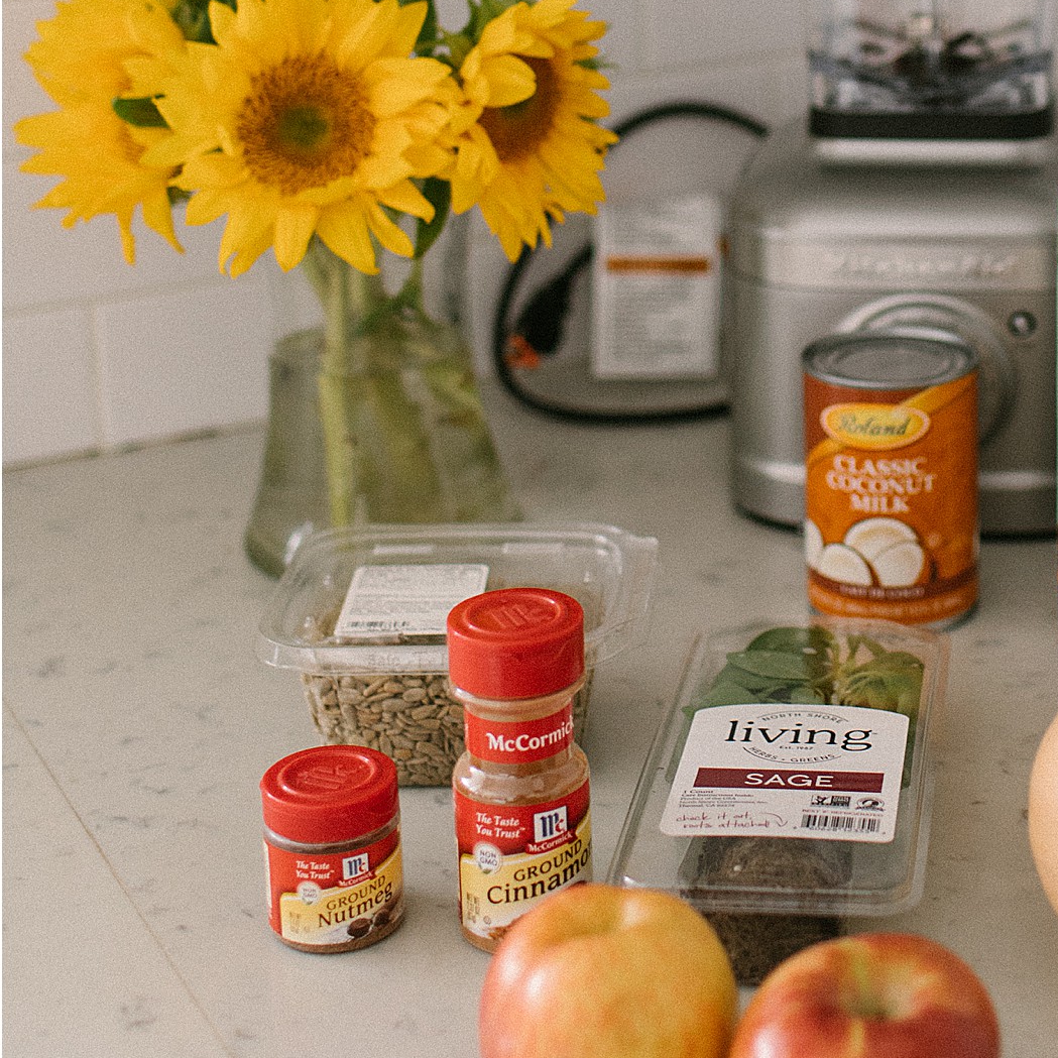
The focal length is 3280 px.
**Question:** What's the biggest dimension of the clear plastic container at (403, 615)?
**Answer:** 0.15 m

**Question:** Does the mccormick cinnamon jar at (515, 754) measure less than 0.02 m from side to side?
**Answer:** No

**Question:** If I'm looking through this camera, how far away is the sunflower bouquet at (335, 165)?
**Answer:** 1.27 m

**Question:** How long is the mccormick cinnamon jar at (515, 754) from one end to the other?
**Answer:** 0.12 m

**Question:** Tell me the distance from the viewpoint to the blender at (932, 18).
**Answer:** 1.52 m

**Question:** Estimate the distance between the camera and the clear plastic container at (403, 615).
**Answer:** 1.22 m

